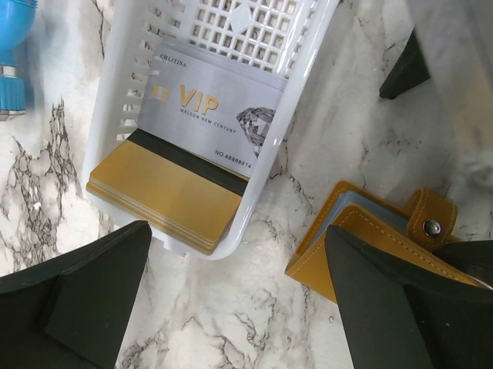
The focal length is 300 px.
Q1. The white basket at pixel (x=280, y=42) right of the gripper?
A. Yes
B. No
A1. A.

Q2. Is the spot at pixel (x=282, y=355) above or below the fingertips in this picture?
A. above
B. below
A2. B.

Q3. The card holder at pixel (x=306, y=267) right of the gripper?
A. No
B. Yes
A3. B.

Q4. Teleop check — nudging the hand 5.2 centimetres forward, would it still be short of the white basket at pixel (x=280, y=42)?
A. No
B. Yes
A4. B.

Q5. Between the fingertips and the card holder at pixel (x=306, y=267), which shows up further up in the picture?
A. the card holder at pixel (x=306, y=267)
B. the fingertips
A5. B.

